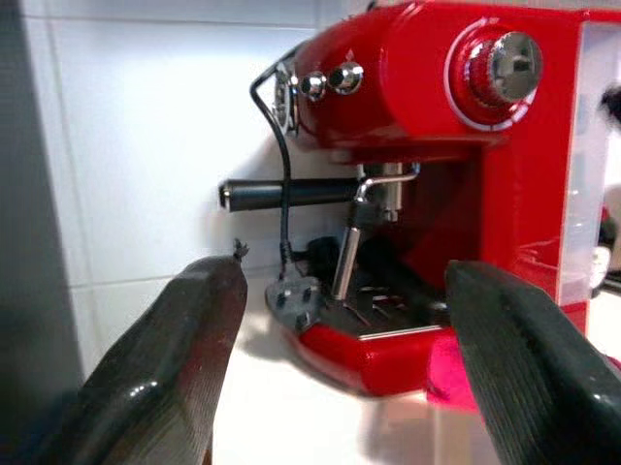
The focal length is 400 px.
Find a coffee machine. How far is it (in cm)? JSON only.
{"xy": [460, 106], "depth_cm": 27.2}
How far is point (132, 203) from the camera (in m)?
0.455
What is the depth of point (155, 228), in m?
0.467
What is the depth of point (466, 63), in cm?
26.5
